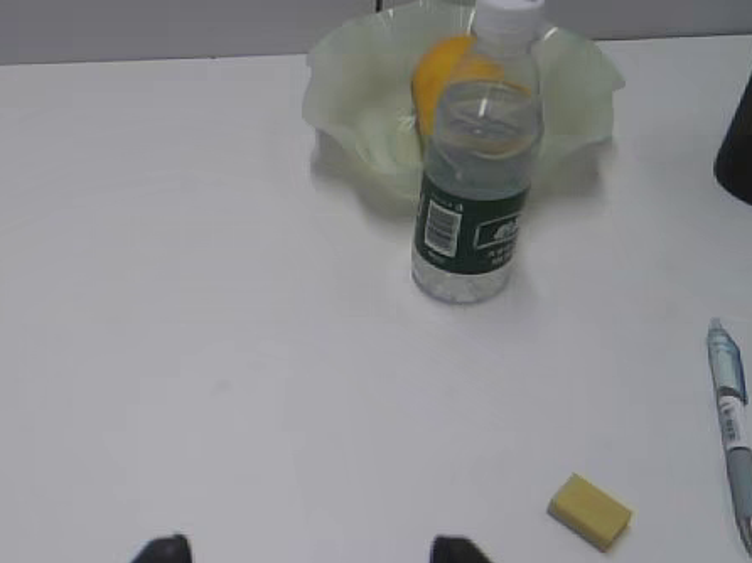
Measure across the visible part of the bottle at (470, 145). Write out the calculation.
Actual size ~ 5.2 cm
Edge pixels: (432, 137), (533, 159)
Size in pixels = sqrt((533 - 432)**2 + (159 - 137)**2) = 103 px
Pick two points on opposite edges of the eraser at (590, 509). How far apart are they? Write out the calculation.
Actual size ~ 2.3 cm
Edge pixels: (575, 532), (603, 492)
Size in pixels = sqrt((603 - 575)**2 + (532 - 492)**2) = 49 px
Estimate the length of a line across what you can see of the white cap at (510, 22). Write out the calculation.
Actual size ~ 3.1 cm
Edge pixels: (472, 22), (542, 22)
Size in pixels = 542 - 472 = 70 px
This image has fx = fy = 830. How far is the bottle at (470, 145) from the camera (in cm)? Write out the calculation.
Distance from the camera = focal length * actual size / size in pixels = 830 * 5.2 / 103 = 41.9 cm
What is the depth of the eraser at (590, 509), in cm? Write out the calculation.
Distance from the camera = focal length * actual size / size in pixels = 830 * 2.3 / 49 = 39.0 cm
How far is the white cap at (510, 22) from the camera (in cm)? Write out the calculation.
Distance from the camera = focal length * actual size / size in pixels = 830 * 3.1 / 70 = 36.8 cm
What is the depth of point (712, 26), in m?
0.682
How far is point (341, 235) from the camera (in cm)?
53.7
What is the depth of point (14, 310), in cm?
50.1
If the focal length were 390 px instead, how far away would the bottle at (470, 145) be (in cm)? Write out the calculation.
Distance from the camera = focal length * actual size / size in pixels = 390 * 5.2 / 103 = 19.7 cm
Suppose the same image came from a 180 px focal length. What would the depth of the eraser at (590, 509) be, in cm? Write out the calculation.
Distance from the camera = focal length * actual size / size in pixels = 180 * 2.3 / 49 = 8.4 cm
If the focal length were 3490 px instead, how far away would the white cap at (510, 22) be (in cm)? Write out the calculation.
Distance from the camera = focal length * actual size / size in pixels = 3490 * 3.1 / 70 = 154.6 cm
